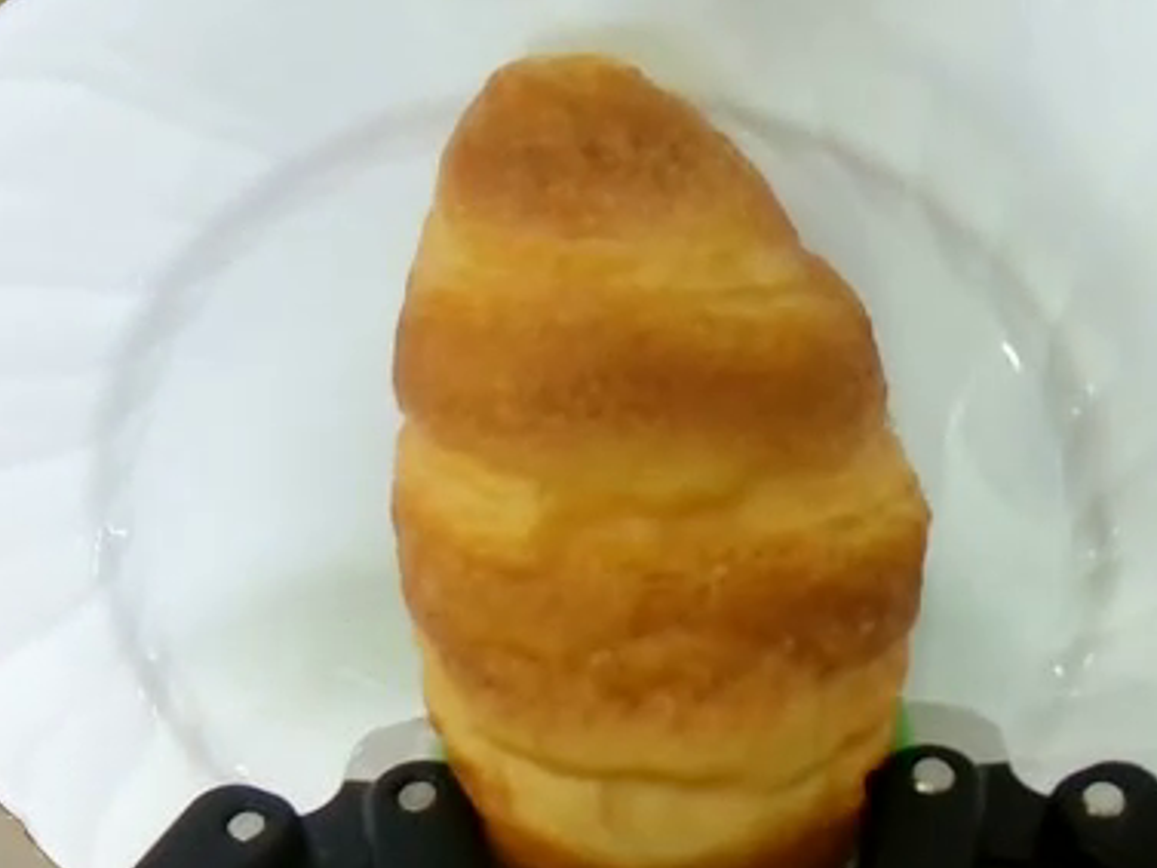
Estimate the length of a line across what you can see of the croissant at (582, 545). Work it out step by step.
Physical span ≈ 5.0 cm
Opposite edges: (397, 545), (925, 545)
Span in pixels = 925 − 397 = 528 px
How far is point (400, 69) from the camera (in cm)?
11.8
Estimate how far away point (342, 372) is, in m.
0.135
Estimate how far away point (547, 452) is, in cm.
9.5
